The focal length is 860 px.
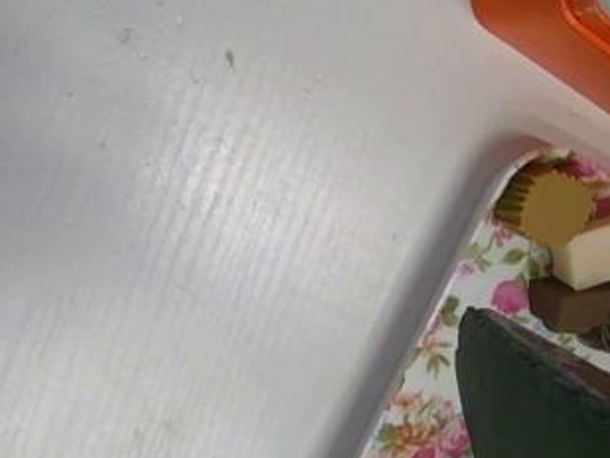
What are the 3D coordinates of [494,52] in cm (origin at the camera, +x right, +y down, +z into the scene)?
(6.7, -6.3, 31.6)

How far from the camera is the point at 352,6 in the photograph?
0.962 feet

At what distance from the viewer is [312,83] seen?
294 millimetres

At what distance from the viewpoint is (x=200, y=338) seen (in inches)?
11.80

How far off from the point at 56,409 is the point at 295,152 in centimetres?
12.0

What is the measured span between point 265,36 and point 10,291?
0.119 metres

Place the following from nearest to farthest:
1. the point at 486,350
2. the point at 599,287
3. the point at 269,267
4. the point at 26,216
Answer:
1. the point at 486,350
2. the point at 26,216
3. the point at 269,267
4. the point at 599,287

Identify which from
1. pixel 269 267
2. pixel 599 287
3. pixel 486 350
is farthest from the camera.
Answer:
pixel 599 287

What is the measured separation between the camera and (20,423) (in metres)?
0.283

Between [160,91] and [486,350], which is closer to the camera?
[486,350]

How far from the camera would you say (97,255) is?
0.920 ft

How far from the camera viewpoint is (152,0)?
10.60 inches

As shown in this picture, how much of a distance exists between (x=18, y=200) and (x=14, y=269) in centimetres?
2.3

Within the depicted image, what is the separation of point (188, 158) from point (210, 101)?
0.067 feet

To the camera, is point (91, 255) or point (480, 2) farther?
point (480, 2)

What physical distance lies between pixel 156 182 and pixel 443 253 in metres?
0.112

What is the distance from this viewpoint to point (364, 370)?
0.325 metres

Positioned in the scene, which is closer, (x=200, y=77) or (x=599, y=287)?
(x=200, y=77)

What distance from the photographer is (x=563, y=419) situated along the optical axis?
0.355 ft

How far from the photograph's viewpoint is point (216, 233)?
29.4 centimetres

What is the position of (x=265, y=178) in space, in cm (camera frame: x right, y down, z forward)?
(-1.4, -1.7, 29.6)

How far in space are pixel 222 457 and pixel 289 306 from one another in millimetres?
61

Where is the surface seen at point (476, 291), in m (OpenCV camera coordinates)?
(0.064, 0.023, 0.332)
